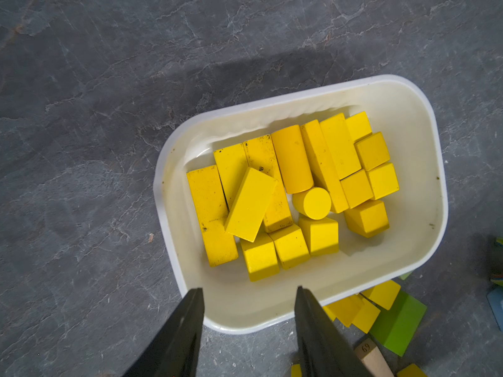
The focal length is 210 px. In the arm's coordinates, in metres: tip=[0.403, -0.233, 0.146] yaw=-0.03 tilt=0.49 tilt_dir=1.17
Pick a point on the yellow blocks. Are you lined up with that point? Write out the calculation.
Yellow blocks: at (313, 203)
Where the gripper would land: (225, 236)
Gap right in the picture ≈ 0.084 m
Gap up in the picture ≈ 0.031 m
Picture right, in the arm's axes = (cos(yaw), sin(yaw)) = (cos(-0.03), sin(-0.03)) = (1.000, -0.030)
Picture up, in the arm's axes = (-sin(yaw), cos(yaw)) = (0.030, 1.000)
Move = gap right * picture right + gap up * picture up = 0.084 * (1.000, -0.030) + 0.031 * (0.030, 1.000) = (0.085, 0.028) m
Goal = tip + move = (0.403, -0.233) + (0.085, 0.028) = (0.488, -0.205) m
Length of the move = sqrt(0.085^2 + 0.028^2) = 0.089 m
Lined up (within 0.02 m)? 0.089 >= 0.02, so no
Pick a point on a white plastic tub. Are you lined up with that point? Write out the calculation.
White plastic tub: at (416, 136)
Where the gripper would land: (225, 236)
Gap right in the picture ≈ 0.178 m
Gap up in the picture ≈ 0.089 m
Picture right, in the arm's axes = (cos(yaw), sin(yaw)) = (cos(-0.03), sin(-0.03)) = (1.000, -0.030)
Picture up, in the arm's axes = (-sin(yaw), cos(yaw)) = (0.030, 1.000)
Move = gap right * picture right + gap up * picture up = 0.178 * (1.000, -0.030) + 0.089 * (0.030, 1.000) = (0.181, 0.084) m
Goal = tip + move = (0.403, -0.233) + (0.181, 0.084) = (0.584, -0.149) m
Length of the move = sqrt(0.181^2 + 0.084^2) = 0.200 m
Lined up (within 0.02 m)? 0.200 >= 0.02, so no
